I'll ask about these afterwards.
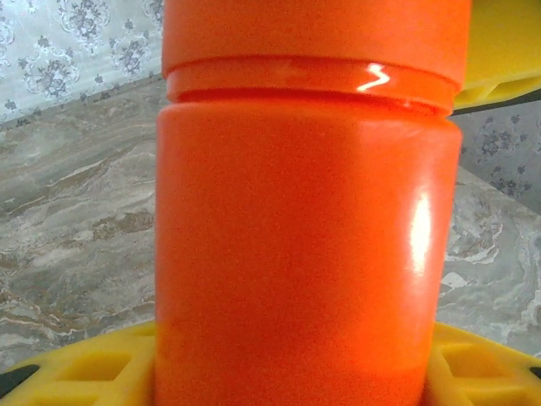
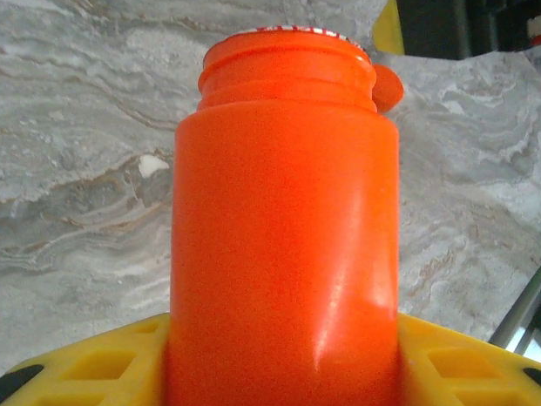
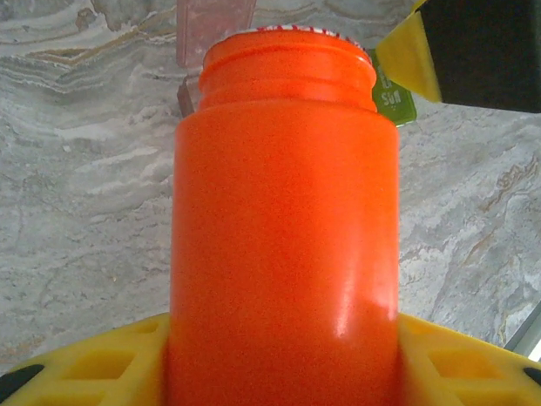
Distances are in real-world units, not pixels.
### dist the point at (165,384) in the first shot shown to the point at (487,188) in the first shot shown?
~23 in

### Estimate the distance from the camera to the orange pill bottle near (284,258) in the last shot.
Close to 2 in.

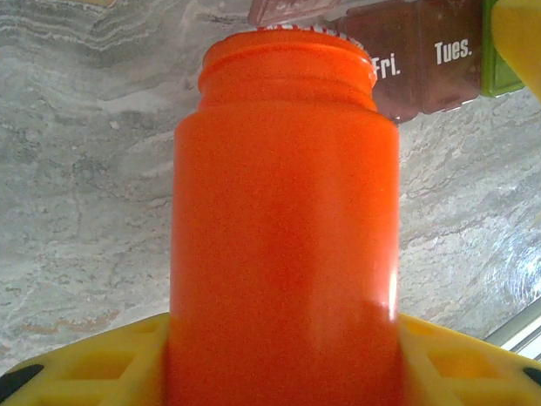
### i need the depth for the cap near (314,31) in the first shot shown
Roughly 2 in.

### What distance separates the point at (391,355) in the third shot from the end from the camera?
Around 3 in.

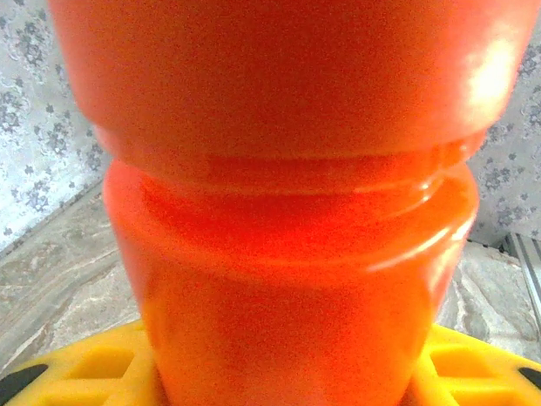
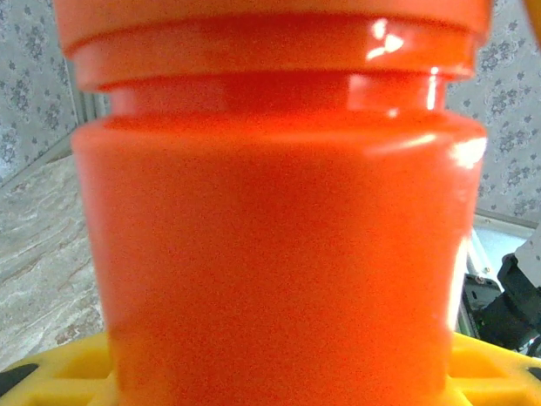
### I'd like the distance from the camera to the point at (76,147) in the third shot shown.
Roughly 5 in from the viewpoint.

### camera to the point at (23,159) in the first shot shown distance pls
Approximately 15 in.

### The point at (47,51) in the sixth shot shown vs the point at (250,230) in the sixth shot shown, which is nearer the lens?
That's the point at (250,230) in the sixth shot shown.

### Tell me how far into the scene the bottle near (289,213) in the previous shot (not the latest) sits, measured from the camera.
Approximately 2 in.

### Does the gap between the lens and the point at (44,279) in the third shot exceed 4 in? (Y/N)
Y

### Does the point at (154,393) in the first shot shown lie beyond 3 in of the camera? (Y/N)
N

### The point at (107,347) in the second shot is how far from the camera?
Around 3 in.

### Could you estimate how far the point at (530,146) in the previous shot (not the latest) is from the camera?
Roughly 22 in.

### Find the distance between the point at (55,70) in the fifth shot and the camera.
Its depth is about 18 in.

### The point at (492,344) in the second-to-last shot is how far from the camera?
Approximately 18 in.

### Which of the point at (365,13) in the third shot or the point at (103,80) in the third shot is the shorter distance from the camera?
The point at (103,80) in the third shot is nearer.

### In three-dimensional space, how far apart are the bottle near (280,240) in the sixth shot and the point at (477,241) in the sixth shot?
roughly 29 in

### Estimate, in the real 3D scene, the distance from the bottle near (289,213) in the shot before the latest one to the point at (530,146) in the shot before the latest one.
Approximately 27 in.

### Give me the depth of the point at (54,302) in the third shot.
Maybe 5 in.

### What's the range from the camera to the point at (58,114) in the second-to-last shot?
About 19 in.

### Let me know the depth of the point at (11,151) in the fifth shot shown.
About 17 in.

